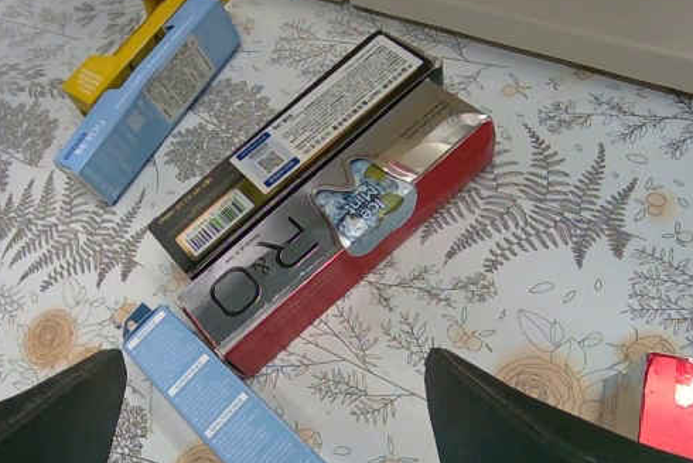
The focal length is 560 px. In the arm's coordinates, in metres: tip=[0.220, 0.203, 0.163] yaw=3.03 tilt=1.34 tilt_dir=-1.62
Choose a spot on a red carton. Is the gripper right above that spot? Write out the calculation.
Red carton: at (668, 404)
Going straight down, the gripper lands at: (361, 456)
Gap right in the image ≈ 0.124 m
Gap up in the image ≈ 0.005 m
Image right, in the arm's axes = (cos(yaw), sin(yaw)) = (cos(3.03), sin(3.03)) = (-0.994, 0.111)
Image up, in the arm's axes = (-sin(yaw), cos(yaw)) = (-0.111, -0.994)
Move = gap right * image right + gap up * image up = 0.124 * (-0.994, 0.111) + 0.005 * (-0.111, -0.994) = (-0.124, 0.009) m
Target = tip + move = (0.220, 0.203) + (-0.124, 0.009) = (0.096, 0.212) m
Distance to move = sqrt((-0.124)^2 + 0.009^2) = 0.124 m
Lined up (within 0.02 m)? 0.124 >= 0.02, so no
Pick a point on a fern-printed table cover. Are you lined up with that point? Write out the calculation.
Fern-printed table cover: at (580, 256)
Going straight down, the gripper lands at: (361, 456)
Gap right in the image ≈ 0.120 m
Gap up in the image ≈ 0.093 m
Image right, in the arm's axes = (cos(yaw), sin(yaw)) = (cos(3.03), sin(3.03)) = (-0.994, 0.111)
Image up, in the arm's axes = (-sin(yaw), cos(yaw)) = (-0.111, -0.994)
Move = gap right * image right + gap up * image up = 0.120 * (-0.994, 0.111) + 0.093 * (-0.111, -0.994) = (-0.130, -0.079) m
Target = tip + move = (0.220, 0.203) + (-0.130, -0.079) = (0.090, 0.124) m
Distance to move = sqrt((-0.130)^2 + (-0.079)^2) = 0.152 m
Lined up (within 0.02 m)? 0.152 >= 0.02, so no
